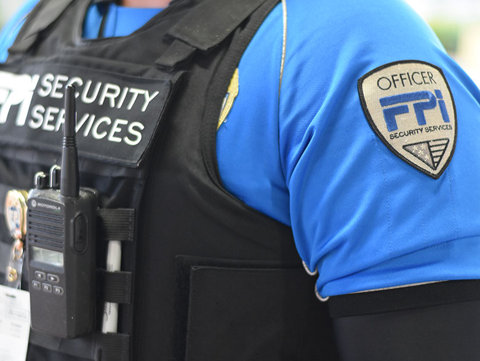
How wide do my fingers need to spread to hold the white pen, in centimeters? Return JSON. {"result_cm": 1.1}
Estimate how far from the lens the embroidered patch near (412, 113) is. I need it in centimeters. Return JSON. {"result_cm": 67.8}
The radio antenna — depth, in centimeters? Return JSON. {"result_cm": 73.1}
